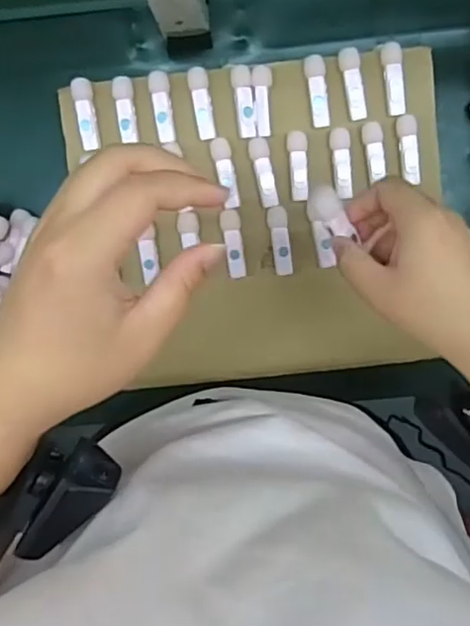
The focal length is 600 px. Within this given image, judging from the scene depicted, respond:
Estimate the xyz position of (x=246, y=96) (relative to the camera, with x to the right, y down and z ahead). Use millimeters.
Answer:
(11, -199, 544)

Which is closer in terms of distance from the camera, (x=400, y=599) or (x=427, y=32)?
(x=400, y=599)

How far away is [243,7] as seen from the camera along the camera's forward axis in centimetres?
55.8

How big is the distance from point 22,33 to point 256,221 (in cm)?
28.8

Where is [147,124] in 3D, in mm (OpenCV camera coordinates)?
(-81, -177, 558)

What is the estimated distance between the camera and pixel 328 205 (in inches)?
15.03

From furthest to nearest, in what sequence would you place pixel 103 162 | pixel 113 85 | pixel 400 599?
pixel 113 85
pixel 103 162
pixel 400 599

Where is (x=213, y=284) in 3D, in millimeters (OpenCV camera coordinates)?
(-21, -29, 587)

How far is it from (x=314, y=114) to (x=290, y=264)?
0.464ft

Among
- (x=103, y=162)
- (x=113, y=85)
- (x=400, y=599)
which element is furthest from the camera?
(x=113, y=85)

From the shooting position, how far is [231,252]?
568 millimetres

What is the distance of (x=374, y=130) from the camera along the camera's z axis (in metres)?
0.55

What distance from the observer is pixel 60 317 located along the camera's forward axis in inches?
9.55

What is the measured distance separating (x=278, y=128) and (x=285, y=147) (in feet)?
0.07

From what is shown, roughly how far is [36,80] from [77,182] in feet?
1.30

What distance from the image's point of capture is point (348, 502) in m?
0.29

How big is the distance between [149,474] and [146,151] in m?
0.16

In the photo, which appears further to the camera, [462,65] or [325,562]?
[462,65]

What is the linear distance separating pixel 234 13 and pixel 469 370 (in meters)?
0.41

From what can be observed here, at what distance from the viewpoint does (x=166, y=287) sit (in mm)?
265

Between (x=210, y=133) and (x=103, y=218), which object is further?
(x=210, y=133)

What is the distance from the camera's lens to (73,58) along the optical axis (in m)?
0.58

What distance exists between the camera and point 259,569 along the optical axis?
0.25 metres
